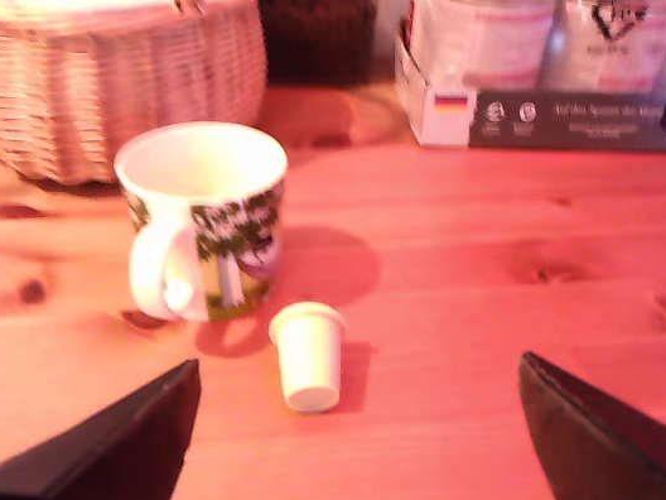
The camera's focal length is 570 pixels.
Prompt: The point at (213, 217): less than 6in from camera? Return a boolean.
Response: false

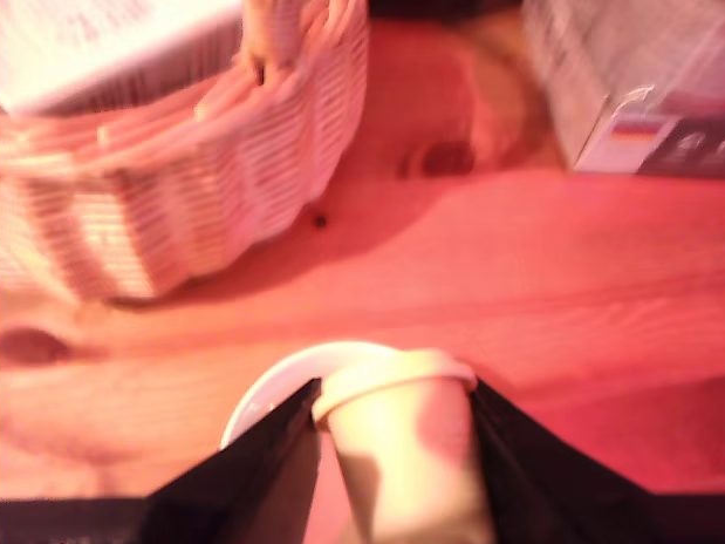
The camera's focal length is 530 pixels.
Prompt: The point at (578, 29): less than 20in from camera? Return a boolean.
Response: true

